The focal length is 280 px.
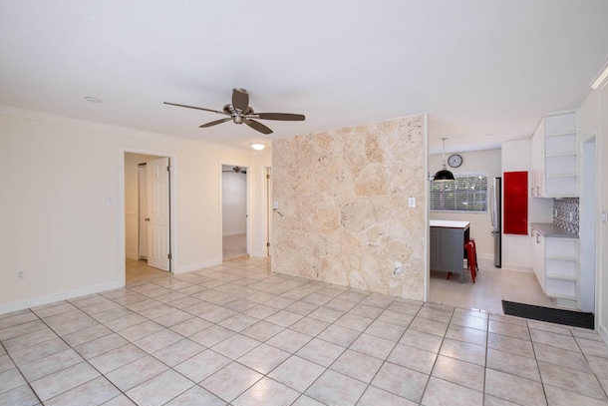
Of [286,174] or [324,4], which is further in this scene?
[286,174]

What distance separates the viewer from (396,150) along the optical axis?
380cm

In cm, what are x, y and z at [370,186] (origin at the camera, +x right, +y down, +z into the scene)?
(96, -25, 403)

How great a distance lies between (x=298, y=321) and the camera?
3.08 meters

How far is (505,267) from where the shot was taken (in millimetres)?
5346

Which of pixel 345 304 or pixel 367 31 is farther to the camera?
pixel 345 304

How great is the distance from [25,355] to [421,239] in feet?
13.8

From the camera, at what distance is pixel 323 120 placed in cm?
390

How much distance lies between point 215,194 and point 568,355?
549cm

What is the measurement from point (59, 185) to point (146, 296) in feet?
6.20

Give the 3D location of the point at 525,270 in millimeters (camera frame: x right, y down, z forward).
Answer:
(4147, 1265, 5134)

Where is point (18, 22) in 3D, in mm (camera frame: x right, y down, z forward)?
(-1758, -1112, 1766)

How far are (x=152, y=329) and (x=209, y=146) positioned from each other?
3612 mm

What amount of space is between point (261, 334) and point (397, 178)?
8.43ft

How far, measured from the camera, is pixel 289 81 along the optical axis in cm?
261

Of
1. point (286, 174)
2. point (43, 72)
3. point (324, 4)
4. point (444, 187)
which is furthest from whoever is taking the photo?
point (444, 187)

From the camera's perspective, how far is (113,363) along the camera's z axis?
2.34 m

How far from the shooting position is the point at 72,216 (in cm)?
395

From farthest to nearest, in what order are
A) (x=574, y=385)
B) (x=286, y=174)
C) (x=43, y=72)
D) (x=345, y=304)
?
(x=286, y=174), (x=345, y=304), (x=43, y=72), (x=574, y=385)

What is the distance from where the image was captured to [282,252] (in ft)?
16.6

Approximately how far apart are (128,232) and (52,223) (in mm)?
2638

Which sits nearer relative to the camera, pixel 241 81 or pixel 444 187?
pixel 241 81

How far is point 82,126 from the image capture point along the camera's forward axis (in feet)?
13.1
